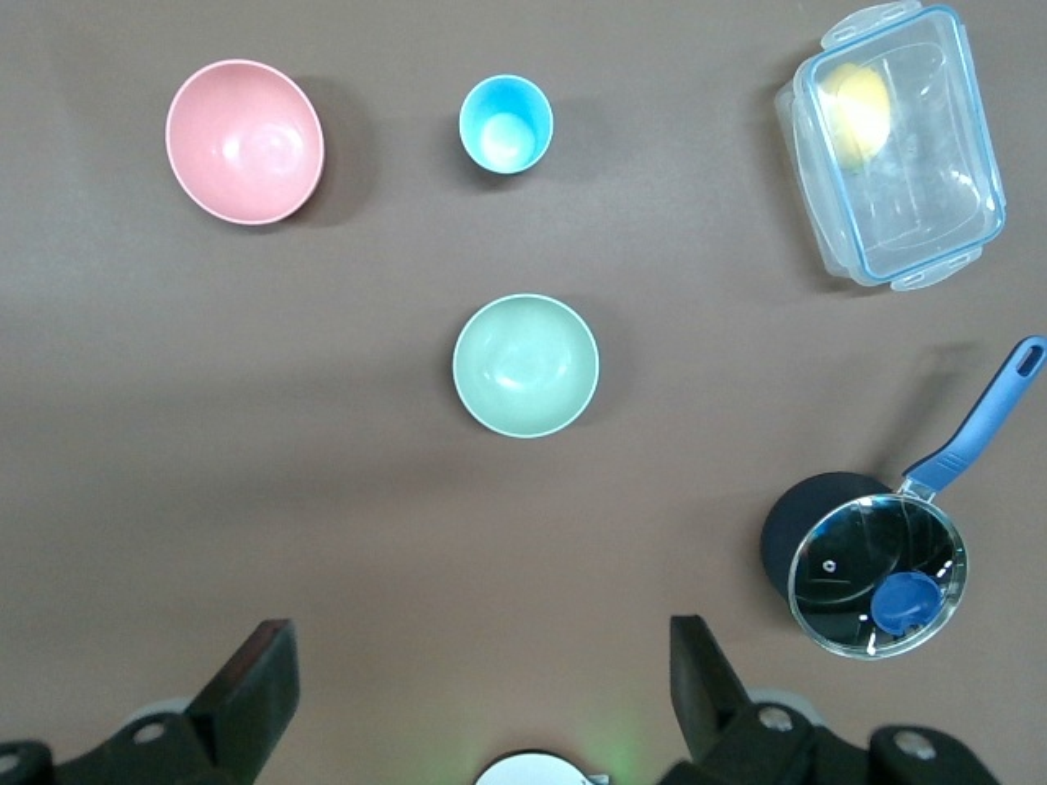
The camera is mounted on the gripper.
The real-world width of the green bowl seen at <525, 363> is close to 5 inches.
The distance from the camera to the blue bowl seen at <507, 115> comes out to 23 inches.
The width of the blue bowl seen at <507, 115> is 3 inches.
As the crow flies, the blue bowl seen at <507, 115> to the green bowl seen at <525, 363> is 9 inches.
